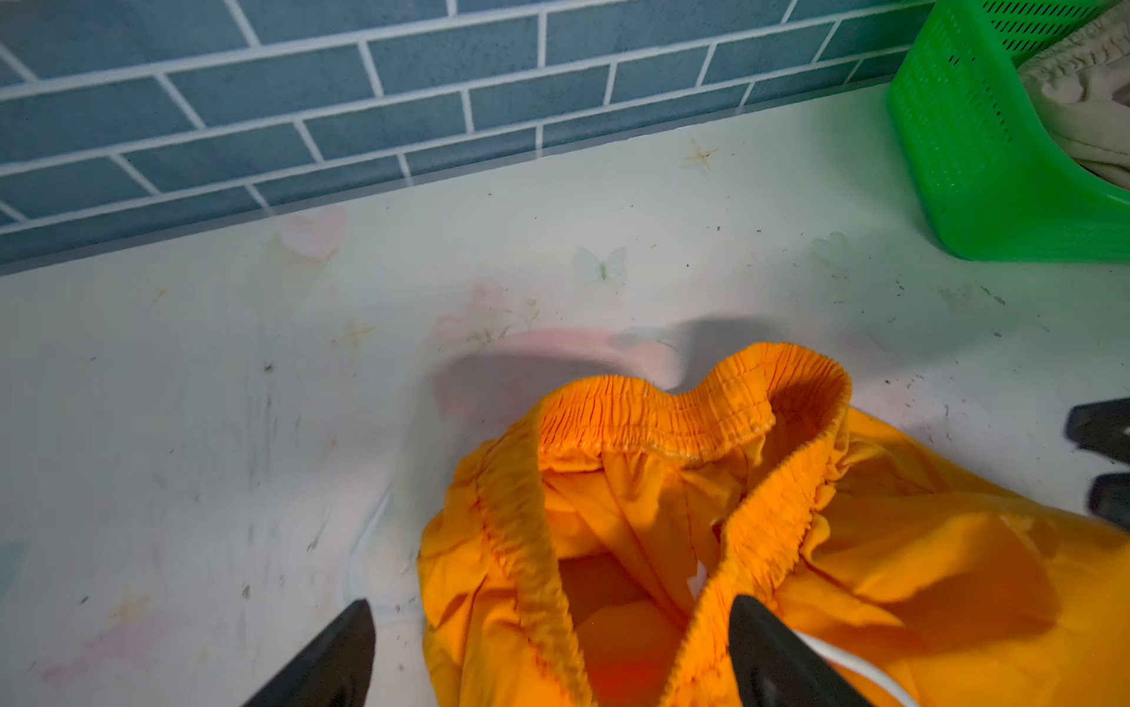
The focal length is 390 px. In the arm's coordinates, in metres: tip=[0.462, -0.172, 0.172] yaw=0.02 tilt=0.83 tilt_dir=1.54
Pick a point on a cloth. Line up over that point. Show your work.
Cloth: pixel (971, 587)
Spot straight below the gripper: (535, 585)
Offset right in the picture ≈ 0.210 m
Offset up in the picture ≈ -0.004 m
Picture right, in the arm's axes = (cos(yaw), sin(yaw)) = (cos(0.02), sin(0.02)) = (1.000, 0.020)
Picture up, in the arm's axes = (-sin(yaw), cos(yaw)) = (-0.020, 1.000)
Move = offset right × picture right + offset up × picture up = 0.210 × (1.000, 0.020) + (-0.004) × (-0.020, 1.000) = (0.210, 0.000) m
New position = tip + move = (0.462, -0.172) + (0.210, 0.000) = (0.672, -0.172) m
Distance to move = √(0.210² + 0.000²) = 0.210 m
Lined up before the move (within 0.02 m)? 0.210 ≥ 0.02, so no
